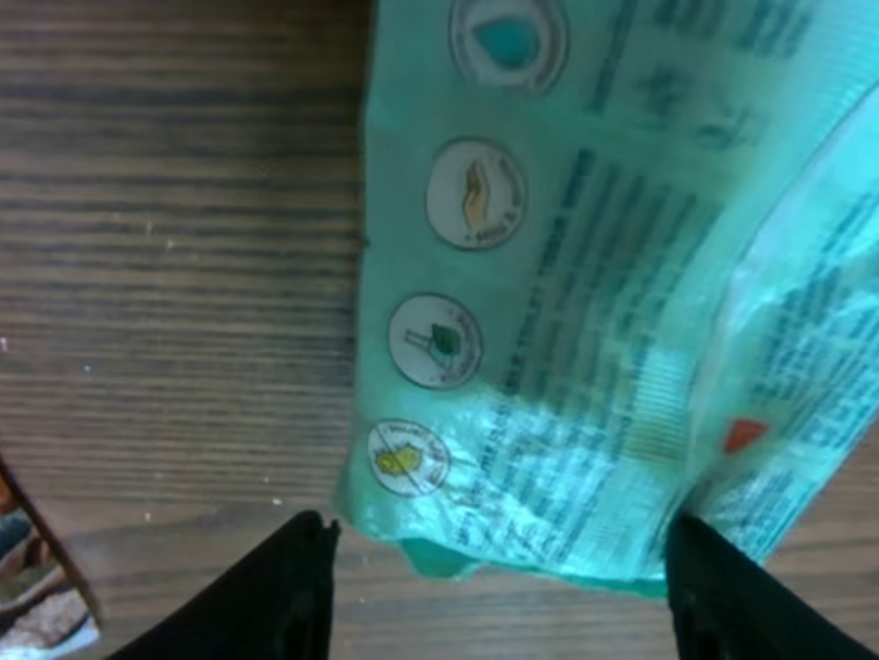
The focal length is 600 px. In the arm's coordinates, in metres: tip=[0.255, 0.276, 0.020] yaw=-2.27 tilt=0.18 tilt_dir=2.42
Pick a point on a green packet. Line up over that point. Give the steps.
Green packet: at (696, 186)
Spot straight below the gripper: (513, 544)
Error right in the image: about 0.021 m
Error up in the image: about 0.058 m
Image right, in the arm's axes = (cos(yaw), sin(yaw)) = (cos(-2.27), sin(-2.27)) = (-0.644, -0.765)
Image up, in the arm's axes = (-sin(yaw), cos(yaw)) = (0.765, -0.644)
Move = error right * image right + error up * image up = 0.021 * (-0.644, -0.765) + 0.058 * (0.765, -0.644) = (0.031, -0.053) m
Target = tip + move = (0.255, 0.276) + (0.031, -0.053) = (0.286, 0.223) m
Length of the move = sqrt(0.031^2 + (-0.053)^2) = 0.061 m
Lined up to begin with (within 0.02 m)? 0.061 >= 0.02, so no
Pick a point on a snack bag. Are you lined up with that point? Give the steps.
Snack bag: at (10, 604)
Spot straight below the gripper: (513, 544)
Error right in the image: about -0.116 m
Error up in the image: about -0.047 m
Image right, in the arm's axes = (cos(yaw), sin(yaw)) = (cos(-2.27), sin(-2.27)) = (-0.644, -0.765)
Image up, in the arm's axes = (-sin(yaw), cos(yaw)) = (0.765, -0.644)
Move = error right * image right + error up * image up = -0.116 * (-0.644, -0.765) + (-0.047) * (0.765, -0.644) = (0.039, 0.119) m
Target = tip + move = (0.255, 0.276) + (0.039, 0.119) = (0.294, 0.395) m
Length of the move = sqrt(0.039^2 + 0.119^2) = 0.125 m
Lined up (within 0.02 m)? 0.125 >= 0.02, so no
